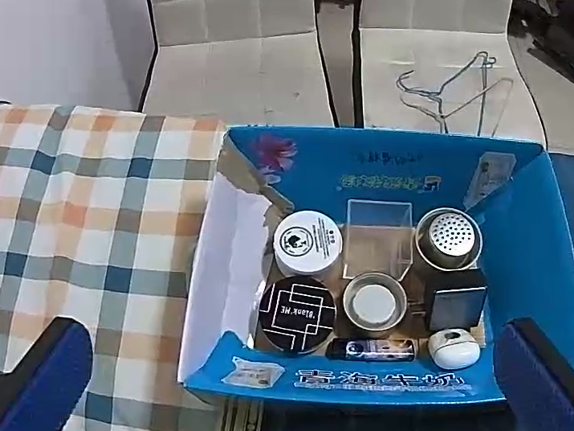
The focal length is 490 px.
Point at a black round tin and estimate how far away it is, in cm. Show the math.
Pixel: (297, 315)
Edges: (259, 302), (334, 327)
Span in the image = √((334 - 259)² + (327 - 302)²) = 79 px
True span ≈ 6.7 cm
Distance from the camera = focal length · true span / span in the image = 490 · 6.7 / 79 = 41.6 cm
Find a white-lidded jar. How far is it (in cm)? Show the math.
Pixel: (307, 241)
Edges: (271, 243), (343, 243)
Span in the image = 343 - 271 = 72 px
True span ≈ 6.4 cm
Distance from the camera = focal length · true span / span in the image = 490 · 6.4 / 72 = 43.6 cm
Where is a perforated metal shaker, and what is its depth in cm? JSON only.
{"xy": [449, 239], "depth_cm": 42.1}
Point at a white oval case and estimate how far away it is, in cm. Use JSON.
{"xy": [452, 347], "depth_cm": 38.0}
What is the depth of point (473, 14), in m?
1.061
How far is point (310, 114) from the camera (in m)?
0.979
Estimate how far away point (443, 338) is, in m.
0.398
